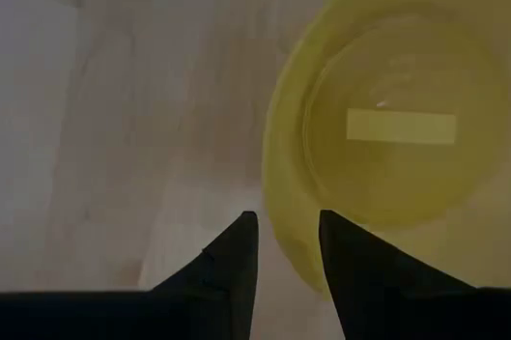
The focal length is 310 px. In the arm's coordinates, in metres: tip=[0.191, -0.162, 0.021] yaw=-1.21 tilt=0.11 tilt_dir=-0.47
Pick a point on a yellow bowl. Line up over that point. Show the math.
Yellow bowl: at (420, 73)
Going straight down, the gripper lands at: (284, 203)
Error right in the picture ≈ 0.053 m
Error up in the picture ≈ 0.050 m
Picture right, in the arm's axes = (cos(yaw), sin(yaw)) = (cos(-1.21), sin(-1.21)) = (0.353, -0.936)
Picture up, in the arm's axes = (-sin(yaw), cos(yaw)) = (0.936, 0.353)
Move = error right × picture right + error up × picture up = 0.053 × (0.353, -0.936) + 0.050 × (0.936, 0.353) = (0.066, -0.032) m
New position = tip + move = (0.191, -0.162) + (0.066, -0.032) = (0.257, -0.194) m
Length of the move = √(0.066² + (-0.032)²) = 0.073 m
Lined up before moving (within 0.02 m)? 0.073 ≥ 0.02, so no
